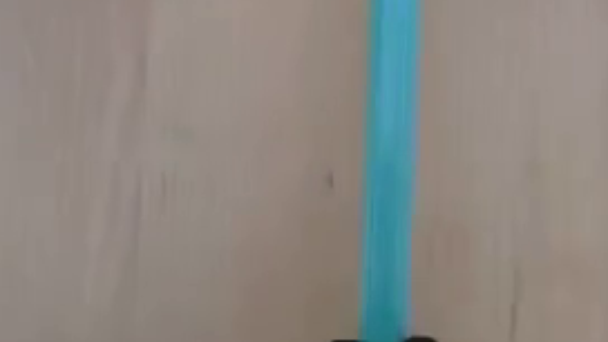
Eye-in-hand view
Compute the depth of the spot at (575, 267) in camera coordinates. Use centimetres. ~14.1 centimetres
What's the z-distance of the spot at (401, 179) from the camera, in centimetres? ~14.2 centimetres
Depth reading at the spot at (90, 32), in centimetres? ~14.4 centimetres
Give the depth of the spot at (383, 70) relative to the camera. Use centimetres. ~14.6 centimetres
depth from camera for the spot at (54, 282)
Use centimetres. ~13.6 centimetres
